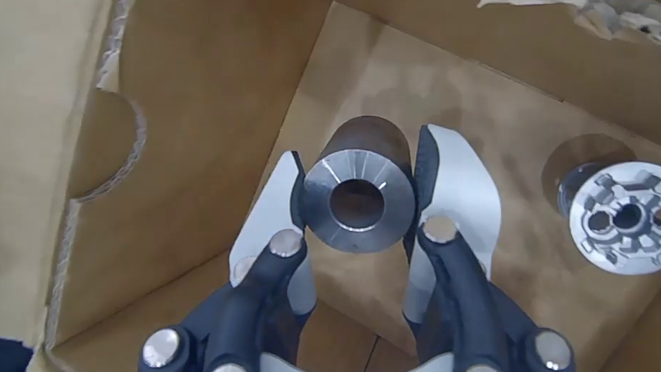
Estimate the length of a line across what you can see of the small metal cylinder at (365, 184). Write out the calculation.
Physical span ≈ 3.4 cm
Edge pixels: (303, 184), (412, 184)
Span in pixels = 412 - 303 = 109 px
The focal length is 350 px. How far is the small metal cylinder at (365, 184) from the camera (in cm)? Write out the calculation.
Depth = focal length × physical span / span in pixels = 350 × 3.4 / 109 = 10.9 cm
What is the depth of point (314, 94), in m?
0.265
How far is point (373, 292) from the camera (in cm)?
26.8
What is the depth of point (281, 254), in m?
0.088
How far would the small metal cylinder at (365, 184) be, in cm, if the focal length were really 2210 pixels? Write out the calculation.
Depth = focal length × physical span / span in pixels = 2210 × 3.4 / 109 = 68.9 cm
